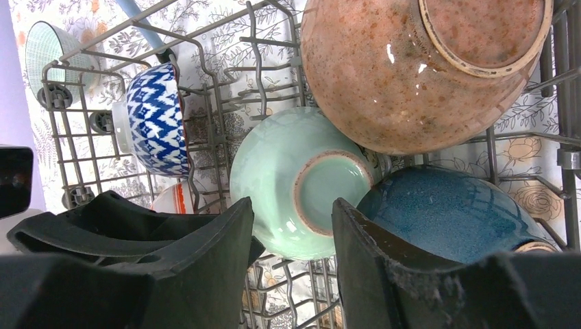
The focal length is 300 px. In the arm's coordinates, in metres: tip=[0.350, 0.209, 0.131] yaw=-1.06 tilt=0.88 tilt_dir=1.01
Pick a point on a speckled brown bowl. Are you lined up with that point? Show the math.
Speckled brown bowl: pixel (411, 75)
Spot straight below the gripper: (318, 192)
Offset right in the image: about 0.052 m
Offset up in the image: about 0.060 m
Image right, in the arm's axes = (cos(yaw), sin(yaw)) = (cos(-1.06), sin(-1.06)) = (0.489, -0.872)
Image up, in the arm's axes = (-sin(yaw), cos(yaw)) = (0.872, 0.489)
Move = offset right * image right + offset up * image up = 0.052 * (0.489, -0.872) + 0.060 * (0.872, 0.489) = (0.078, -0.016) m
Goal = tip + move = (0.350, 0.209) + (0.078, -0.016) = (0.428, 0.193) m
Length of the move = sqrt(0.078^2 + (-0.016)^2) = 0.080 m
Lined up (within 0.02 m)? 0.080 >= 0.02, so no
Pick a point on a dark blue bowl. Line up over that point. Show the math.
Dark blue bowl: pixel (445, 212)
Spot straight below the gripper: (318, 192)
Offset right in the image: about 0.067 m
Offset up in the image: about -0.002 m
Image right, in the arm's axes = (cos(yaw), sin(yaw)) = (cos(-1.06), sin(-1.06)) = (0.489, -0.872)
Image up, in the arm's axes = (-sin(yaw), cos(yaw)) = (0.872, 0.489)
Move = offset right * image right + offset up * image up = 0.067 * (0.489, -0.872) + (-0.002) * (0.872, 0.489) = (0.031, -0.059) m
Goal = tip + move = (0.350, 0.209) + (0.031, -0.059) = (0.381, 0.150) m
Length of the move = sqrt(0.031^2 + (-0.059)^2) = 0.067 m
Lined up to begin with (within 0.02 m)? 0.067 >= 0.02, so no
